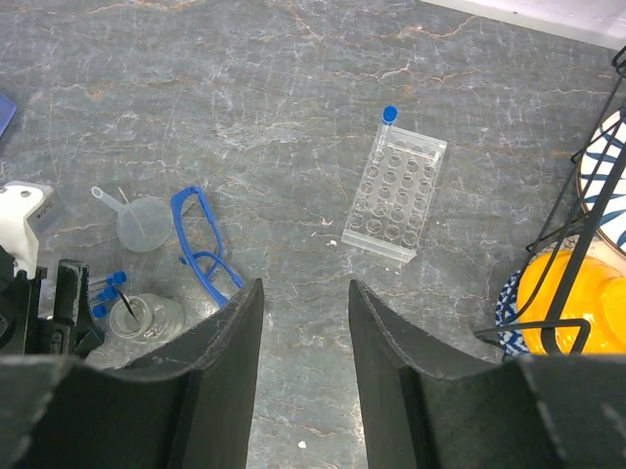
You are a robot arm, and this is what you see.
point column 383, row 63 depth: 475 mm
real distance point column 330, row 192 to point column 218, row 146: 144 mm
point column 471, row 75 observed depth: 467 mm
point column 195, row 246 z-depth: 420 mm
deeper of point column 165, row 379 and point column 330, row 192: Point column 330, row 192
sensor-to-point column 218, row 146 distance: 451 mm
distance point column 529, row 40 to point column 195, row 246: 484 mm
